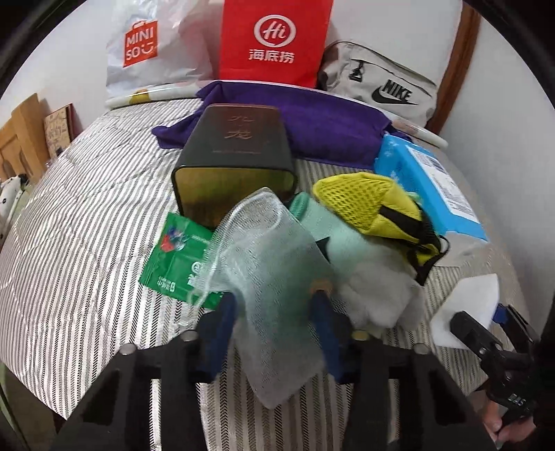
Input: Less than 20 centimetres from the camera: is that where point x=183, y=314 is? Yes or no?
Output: Yes.
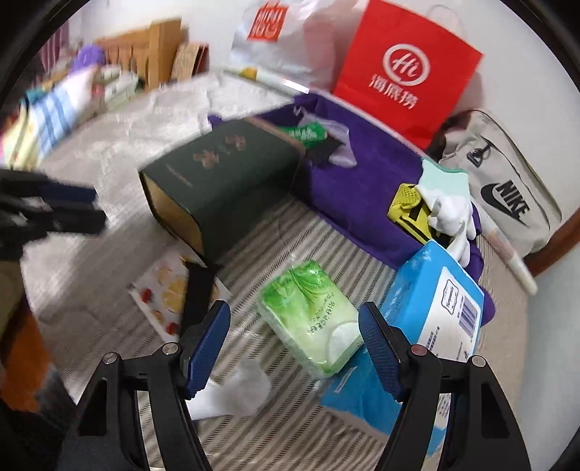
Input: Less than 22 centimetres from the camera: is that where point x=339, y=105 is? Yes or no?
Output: No.
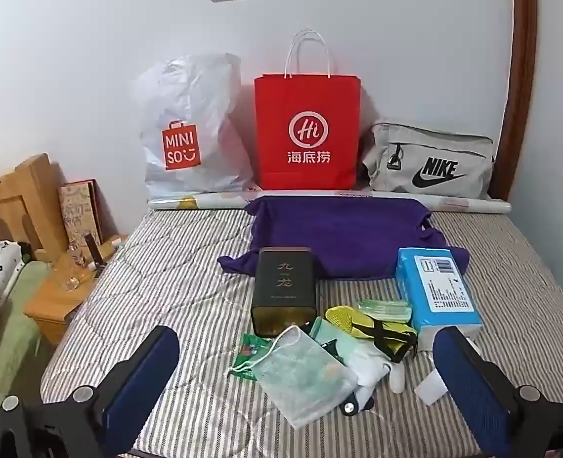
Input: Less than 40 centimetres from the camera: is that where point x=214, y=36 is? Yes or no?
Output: No.
